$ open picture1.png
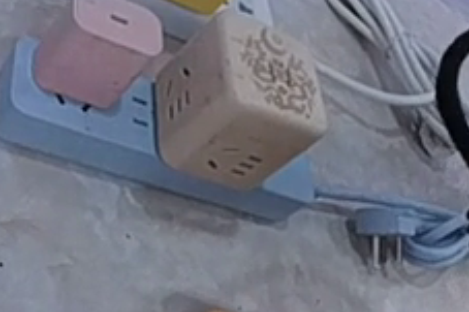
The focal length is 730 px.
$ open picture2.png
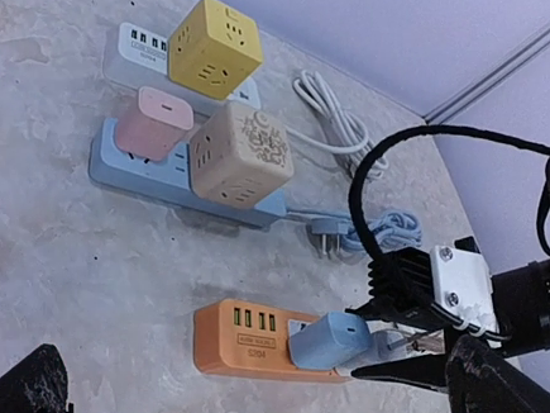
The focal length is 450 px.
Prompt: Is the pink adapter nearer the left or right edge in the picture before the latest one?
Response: left

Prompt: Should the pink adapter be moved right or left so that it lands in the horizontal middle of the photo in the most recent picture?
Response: right

